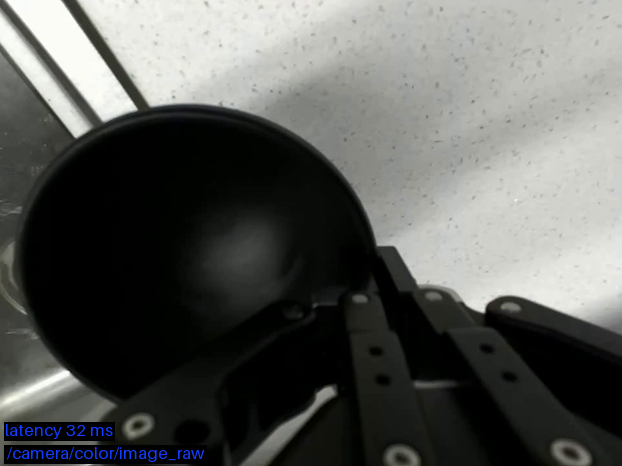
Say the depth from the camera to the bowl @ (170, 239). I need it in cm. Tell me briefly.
The camera is 19.4cm from the bowl @ (170, 239).
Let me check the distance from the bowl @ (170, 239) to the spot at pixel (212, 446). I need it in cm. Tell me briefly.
Roughly 12.5cm in a straight line.
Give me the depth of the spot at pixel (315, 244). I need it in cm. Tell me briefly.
Approximately 19.4cm.
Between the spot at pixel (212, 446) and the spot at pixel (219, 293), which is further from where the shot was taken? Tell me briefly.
The spot at pixel (219, 293) is farther.
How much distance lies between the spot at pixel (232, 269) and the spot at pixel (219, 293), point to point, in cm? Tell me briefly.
Best guess: 1.3cm.
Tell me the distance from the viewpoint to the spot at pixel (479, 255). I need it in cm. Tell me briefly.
Roughly 36.4cm from the viewpoint.
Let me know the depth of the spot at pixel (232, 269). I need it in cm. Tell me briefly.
Around 20.6cm.
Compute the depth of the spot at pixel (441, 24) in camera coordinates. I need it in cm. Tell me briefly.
That's 27.2cm.
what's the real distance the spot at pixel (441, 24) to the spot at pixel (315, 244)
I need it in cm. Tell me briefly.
They're about 16.3cm apart.
